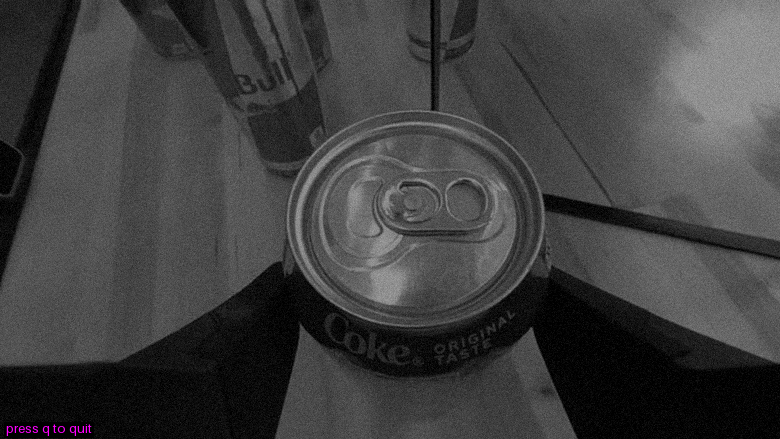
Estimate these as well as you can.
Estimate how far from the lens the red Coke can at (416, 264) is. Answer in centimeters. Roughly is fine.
8 cm
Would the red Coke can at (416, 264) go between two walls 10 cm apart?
yes
